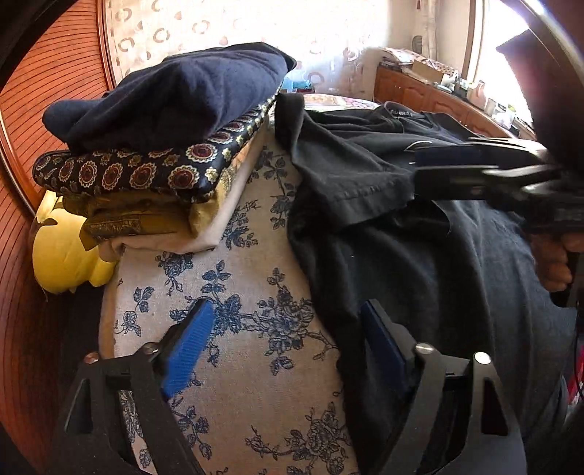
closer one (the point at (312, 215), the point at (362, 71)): The point at (312, 215).
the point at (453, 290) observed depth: 4.4 inches.
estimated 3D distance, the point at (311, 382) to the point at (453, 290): 4.0 inches.
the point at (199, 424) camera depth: 3.0 inches.
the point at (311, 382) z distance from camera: 3.7 inches.
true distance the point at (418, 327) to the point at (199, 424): 4.9 inches.
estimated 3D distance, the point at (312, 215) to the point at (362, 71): 84.7 inches.
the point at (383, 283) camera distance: 4.8 inches.
